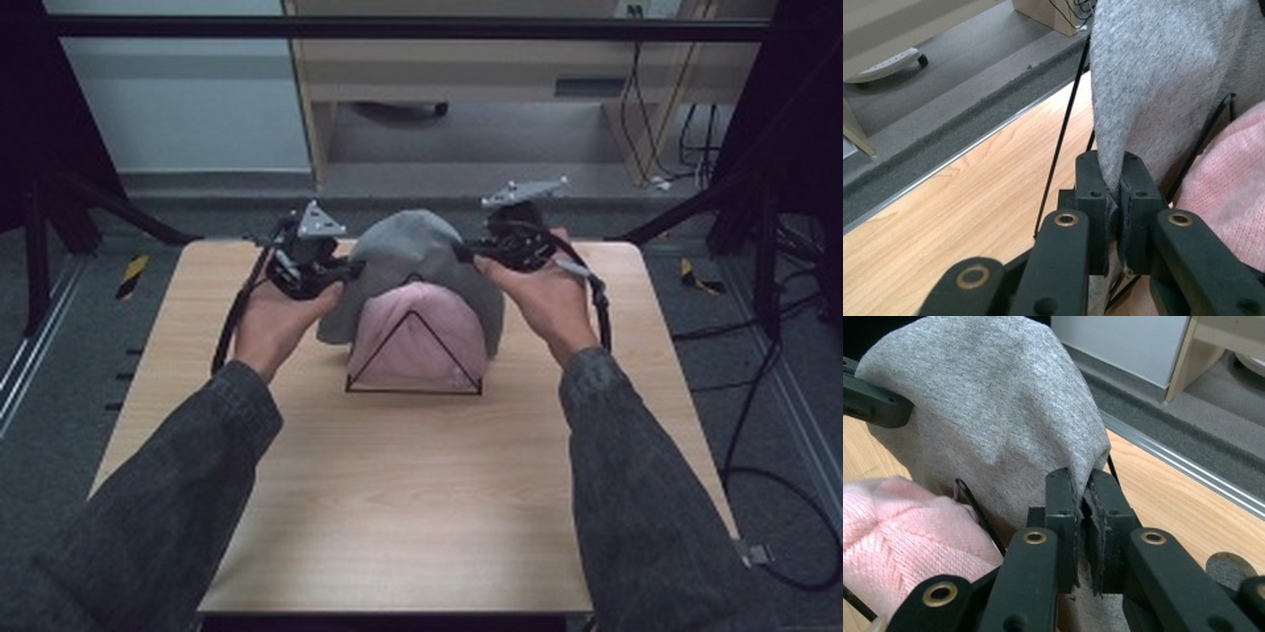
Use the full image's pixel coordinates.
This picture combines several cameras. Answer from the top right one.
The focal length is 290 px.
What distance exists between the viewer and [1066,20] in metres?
1.531

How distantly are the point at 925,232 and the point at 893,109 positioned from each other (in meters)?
1.327

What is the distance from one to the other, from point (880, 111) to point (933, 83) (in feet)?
0.915

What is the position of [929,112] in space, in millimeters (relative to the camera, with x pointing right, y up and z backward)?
(-577, 212, -1380)

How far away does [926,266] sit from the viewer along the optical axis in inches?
11.53

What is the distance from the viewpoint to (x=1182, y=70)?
0.099 metres

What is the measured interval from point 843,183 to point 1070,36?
1.270 metres

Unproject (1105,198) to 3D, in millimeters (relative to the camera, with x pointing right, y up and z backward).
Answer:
(15, -12, -81)

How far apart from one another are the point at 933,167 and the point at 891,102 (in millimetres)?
551

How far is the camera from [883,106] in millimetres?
1474

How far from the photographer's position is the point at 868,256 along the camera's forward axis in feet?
1.027

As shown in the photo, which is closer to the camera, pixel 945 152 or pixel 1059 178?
pixel 1059 178

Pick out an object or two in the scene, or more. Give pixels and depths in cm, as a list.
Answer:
- grey cloth (1185, 72): 10.1 cm

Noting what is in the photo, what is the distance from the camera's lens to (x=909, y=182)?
45.38 inches

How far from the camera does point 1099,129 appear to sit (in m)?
0.088

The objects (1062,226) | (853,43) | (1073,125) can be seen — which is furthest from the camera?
(853,43)

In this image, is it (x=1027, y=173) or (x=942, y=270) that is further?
(x=1027, y=173)

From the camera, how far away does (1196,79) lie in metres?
0.111
